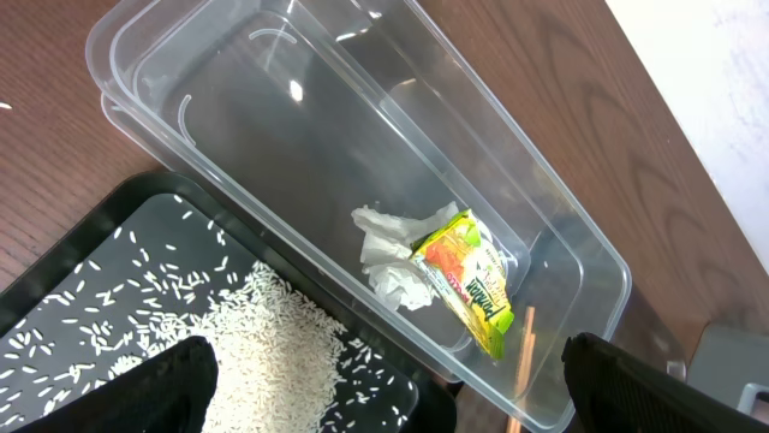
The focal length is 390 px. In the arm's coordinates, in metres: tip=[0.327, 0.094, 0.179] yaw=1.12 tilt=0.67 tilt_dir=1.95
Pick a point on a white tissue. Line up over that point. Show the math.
White tissue: pixel (397, 282)
Where the gripper would land: (255, 272)
Offset right in the image ≈ 0.085 m
Offset up in the image ≈ -0.006 m
Image right, in the arm's axes = (cos(yaw), sin(yaw)) = (cos(1.12), sin(1.12)) = (0.436, 0.900)
Image up, in the arm's axes = (-sin(yaw), cos(yaw)) = (-0.900, 0.436)
Move = offset right × image right + offset up × image up = 0.085 × (0.436, 0.900) + (-0.006) × (-0.900, 0.436) = (0.042, 0.074) m
New position = tip + move = (0.327, 0.094) + (0.042, 0.074) = (0.369, 0.168) m
Length of the move = √(0.042² + 0.074²) = 0.085 m
Lined up already (within 0.02 m)? 0.085 ≥ 0.02, so no
